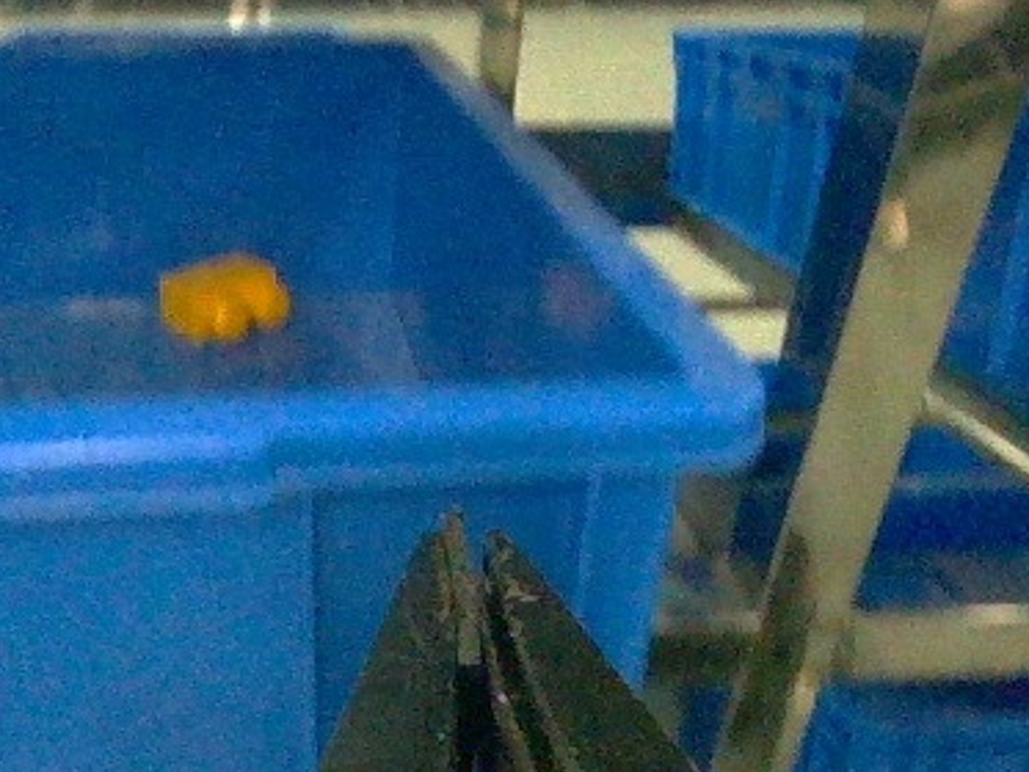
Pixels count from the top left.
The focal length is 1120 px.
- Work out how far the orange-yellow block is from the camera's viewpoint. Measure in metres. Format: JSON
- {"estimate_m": 0.659}
